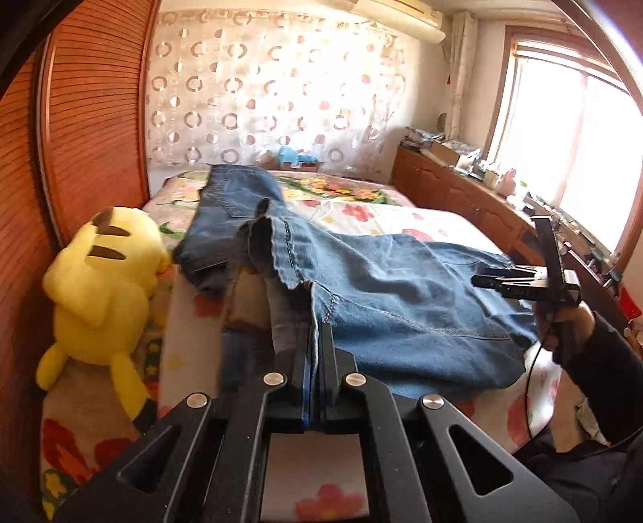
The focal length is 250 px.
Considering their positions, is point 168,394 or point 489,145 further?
point 489,145

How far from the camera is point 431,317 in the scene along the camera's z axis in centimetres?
23.2

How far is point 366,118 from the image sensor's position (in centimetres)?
180.0

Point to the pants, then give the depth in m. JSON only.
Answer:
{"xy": [394, 290], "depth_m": 0.253}

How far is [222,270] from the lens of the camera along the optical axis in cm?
23.3

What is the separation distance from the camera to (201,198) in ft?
1.047

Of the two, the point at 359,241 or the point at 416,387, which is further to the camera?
the point at 359,241

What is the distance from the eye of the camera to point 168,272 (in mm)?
559

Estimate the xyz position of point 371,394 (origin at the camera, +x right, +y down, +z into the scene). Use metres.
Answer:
(0.016, 0.036, 0.065)

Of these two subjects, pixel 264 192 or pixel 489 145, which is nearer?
pixel 264 192

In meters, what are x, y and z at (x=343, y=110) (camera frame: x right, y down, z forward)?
(0.227, -1.310, 1.737)

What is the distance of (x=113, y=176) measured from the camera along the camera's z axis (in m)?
0.644

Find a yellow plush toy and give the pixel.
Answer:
[101, 290]

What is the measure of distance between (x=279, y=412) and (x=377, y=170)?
7.743ft

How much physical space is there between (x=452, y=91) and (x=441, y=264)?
86.31 inches

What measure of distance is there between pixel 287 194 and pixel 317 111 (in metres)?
1.100

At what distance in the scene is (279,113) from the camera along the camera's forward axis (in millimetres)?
1663

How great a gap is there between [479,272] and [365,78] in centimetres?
199.7

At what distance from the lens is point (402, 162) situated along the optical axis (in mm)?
2032
